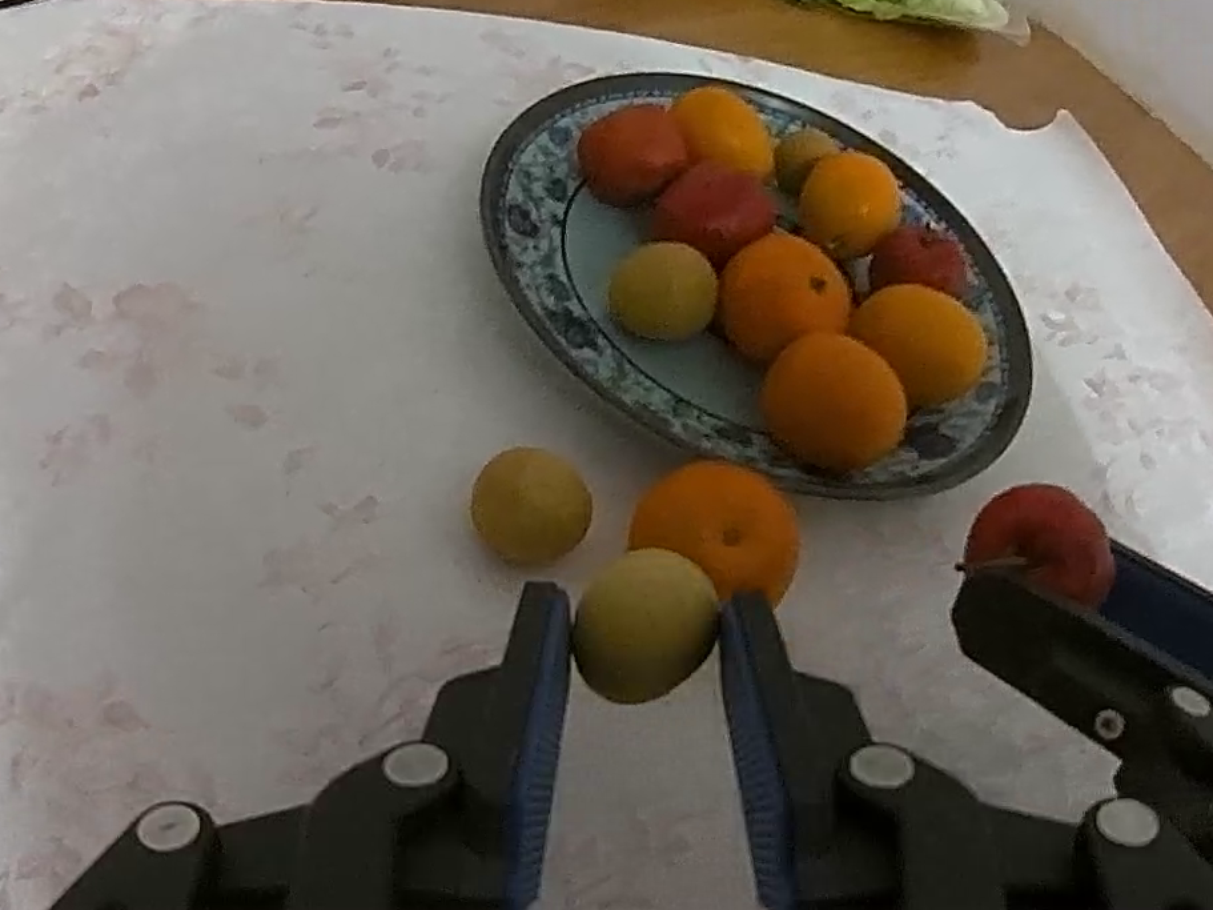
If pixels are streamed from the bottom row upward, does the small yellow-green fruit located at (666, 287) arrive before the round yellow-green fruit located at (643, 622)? No
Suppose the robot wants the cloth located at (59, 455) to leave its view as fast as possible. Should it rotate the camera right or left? Right
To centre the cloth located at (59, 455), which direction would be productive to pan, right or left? Left
